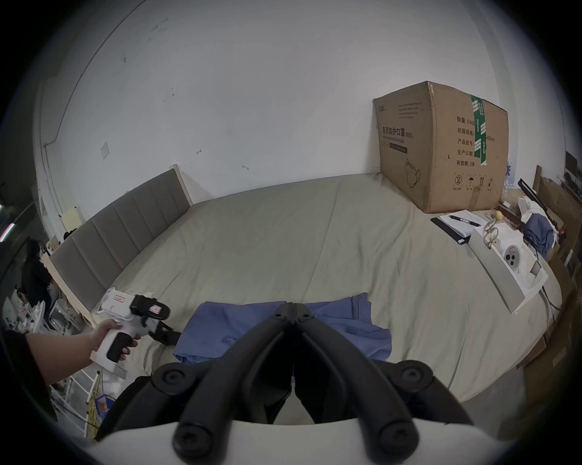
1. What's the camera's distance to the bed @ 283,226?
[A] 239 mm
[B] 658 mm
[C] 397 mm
B
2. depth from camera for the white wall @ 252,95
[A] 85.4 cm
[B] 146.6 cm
A
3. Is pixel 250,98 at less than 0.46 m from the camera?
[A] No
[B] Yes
A
